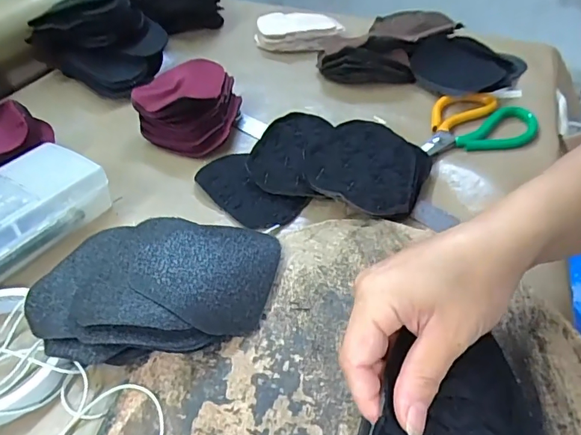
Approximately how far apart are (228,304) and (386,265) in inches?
4.09

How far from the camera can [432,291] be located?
0.23 metres

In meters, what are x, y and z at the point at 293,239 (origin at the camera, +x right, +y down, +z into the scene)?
(0.003, 0.017, 0.353)

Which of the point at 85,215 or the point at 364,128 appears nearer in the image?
the point at 85,215

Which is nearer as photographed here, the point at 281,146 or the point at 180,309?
the point at 180,309

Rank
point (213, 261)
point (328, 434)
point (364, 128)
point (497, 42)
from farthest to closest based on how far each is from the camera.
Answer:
point (497, 42) → point (364, 128) → point (213, 261) → point (328, 434)

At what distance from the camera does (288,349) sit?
0.939 feet

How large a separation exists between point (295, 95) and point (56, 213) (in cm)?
28.7

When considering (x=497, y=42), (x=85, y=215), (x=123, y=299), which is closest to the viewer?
(x=123, y=299)

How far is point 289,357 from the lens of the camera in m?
0.28

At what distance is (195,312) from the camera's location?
277 millimetres

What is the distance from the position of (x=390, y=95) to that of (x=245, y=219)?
0.863ft

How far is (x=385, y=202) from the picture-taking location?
1.216ft

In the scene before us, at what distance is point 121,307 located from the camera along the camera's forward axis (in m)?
0.27

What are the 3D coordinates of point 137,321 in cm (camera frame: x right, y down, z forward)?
(-8.7, 5.9, 26.2)

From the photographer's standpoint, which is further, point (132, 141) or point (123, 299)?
point (132, 141)

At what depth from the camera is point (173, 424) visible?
251mm

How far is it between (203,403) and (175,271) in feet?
0.27

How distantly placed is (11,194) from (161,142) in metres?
0.15

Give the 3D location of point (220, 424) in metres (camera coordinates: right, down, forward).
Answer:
(-0.038, 0.113, 0.252)

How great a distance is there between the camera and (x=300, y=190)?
0.40 meters

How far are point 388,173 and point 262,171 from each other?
11.1 centimetres

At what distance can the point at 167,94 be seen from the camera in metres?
0.45
